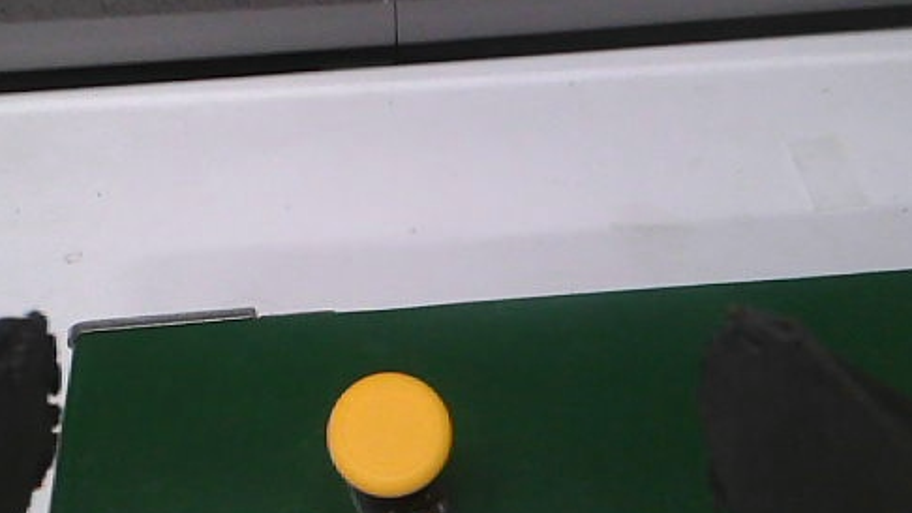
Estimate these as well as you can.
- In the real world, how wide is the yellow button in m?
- The yellow button measures 0.042 metres across.
